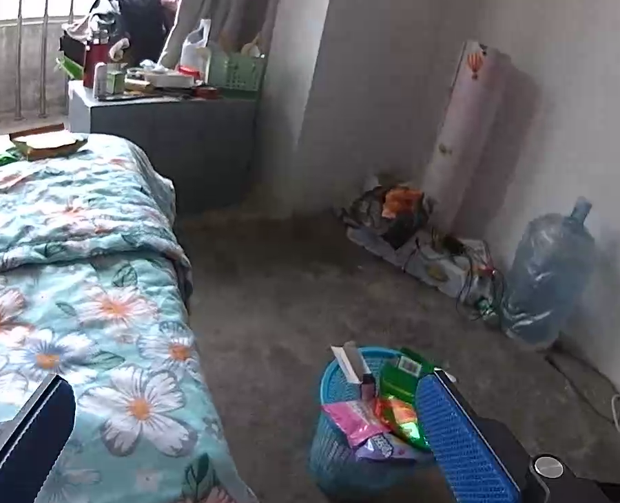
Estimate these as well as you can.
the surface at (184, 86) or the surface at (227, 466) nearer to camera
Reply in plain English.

The surface at (227, 466) is the nearer one.

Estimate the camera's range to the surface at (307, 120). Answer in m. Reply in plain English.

About 1.35 metres.

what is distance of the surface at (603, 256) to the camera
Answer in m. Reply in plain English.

I'd estimate 1.16 metres.

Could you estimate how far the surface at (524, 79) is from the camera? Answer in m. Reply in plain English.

1.27 metres, roughly.

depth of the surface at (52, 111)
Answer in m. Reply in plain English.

The surface at (52, 111) sits about 2.01 metres away.

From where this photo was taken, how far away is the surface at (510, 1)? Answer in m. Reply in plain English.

1.22 metres or so.

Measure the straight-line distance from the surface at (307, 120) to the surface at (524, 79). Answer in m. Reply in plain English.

About 0.80 metres apart.

